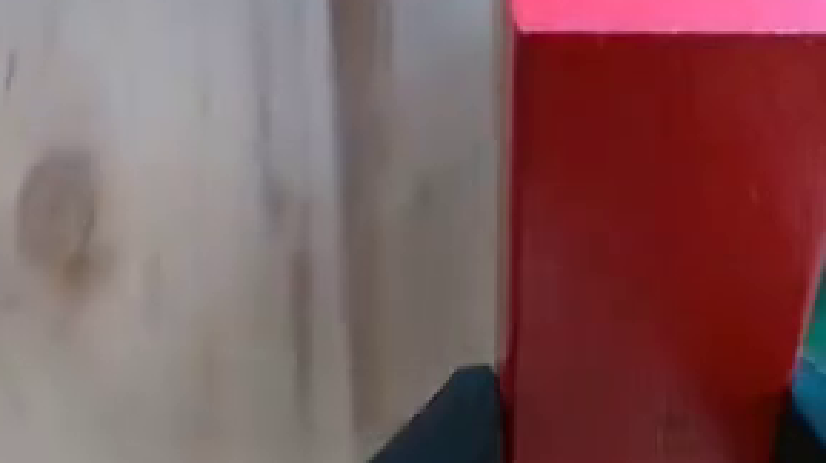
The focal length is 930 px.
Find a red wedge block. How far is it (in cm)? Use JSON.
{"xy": [693, 72], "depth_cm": 7.6}
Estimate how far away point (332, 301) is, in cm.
24.1
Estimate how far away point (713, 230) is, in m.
0.08
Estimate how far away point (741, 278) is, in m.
0.09
